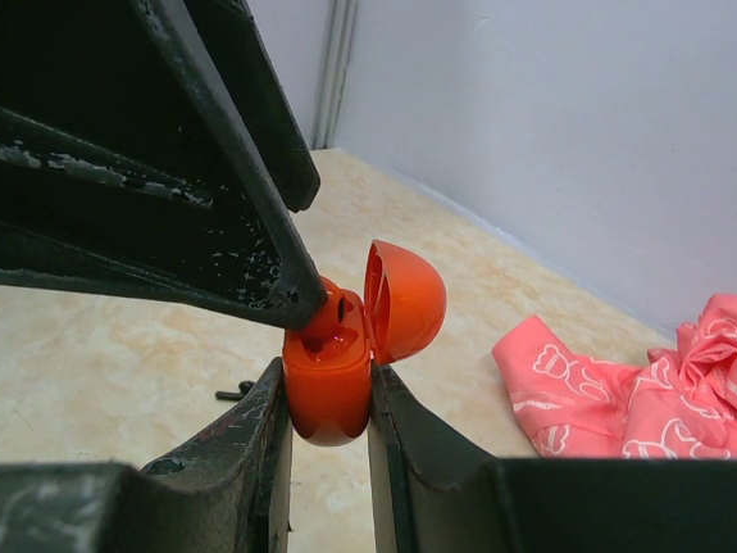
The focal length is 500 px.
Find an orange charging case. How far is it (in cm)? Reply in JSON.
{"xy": [392, 323], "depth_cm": 10.7}
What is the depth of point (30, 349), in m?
0.384
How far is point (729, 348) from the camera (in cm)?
37.3
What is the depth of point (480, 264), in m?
0.635
